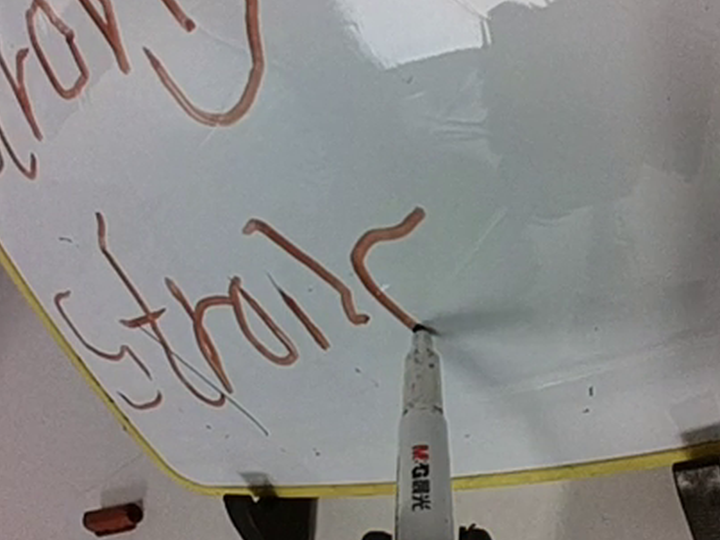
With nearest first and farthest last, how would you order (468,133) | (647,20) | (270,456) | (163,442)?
1. (647,20)
2. (468,133)
3. (270,456)
4. (163,442)

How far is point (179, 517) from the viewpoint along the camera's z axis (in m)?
0.270

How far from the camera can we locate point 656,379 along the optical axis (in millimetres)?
132

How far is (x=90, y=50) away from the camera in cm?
13.6

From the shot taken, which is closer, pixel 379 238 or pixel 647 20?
pixel 647 20

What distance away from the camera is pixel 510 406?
0.152m

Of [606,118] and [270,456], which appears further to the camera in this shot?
[270,456]

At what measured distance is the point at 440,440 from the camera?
0.112 metres

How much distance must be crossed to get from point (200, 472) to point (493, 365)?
14.0 cm

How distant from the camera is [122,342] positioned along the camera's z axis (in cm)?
19.9

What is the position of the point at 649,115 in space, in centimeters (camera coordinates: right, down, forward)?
(5.1, -2.8, 9.9)

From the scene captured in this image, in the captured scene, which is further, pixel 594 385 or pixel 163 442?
pixel 163 442

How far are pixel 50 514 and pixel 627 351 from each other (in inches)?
13.87

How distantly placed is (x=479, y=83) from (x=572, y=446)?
99 mm

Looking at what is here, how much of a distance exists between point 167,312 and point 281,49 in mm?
94

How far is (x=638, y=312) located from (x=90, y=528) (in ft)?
0.968

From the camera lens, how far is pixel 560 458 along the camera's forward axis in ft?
0.514

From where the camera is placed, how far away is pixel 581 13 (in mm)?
94

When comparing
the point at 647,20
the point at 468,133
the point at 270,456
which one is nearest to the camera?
the point at 647,20

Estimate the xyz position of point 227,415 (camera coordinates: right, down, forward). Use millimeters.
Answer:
(-45, 48, 199)

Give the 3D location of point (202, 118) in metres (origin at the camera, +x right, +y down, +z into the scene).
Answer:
(-0.036, -0.034, 0.135)

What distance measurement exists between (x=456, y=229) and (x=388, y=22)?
4.5 cm

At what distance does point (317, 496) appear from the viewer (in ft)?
0.691
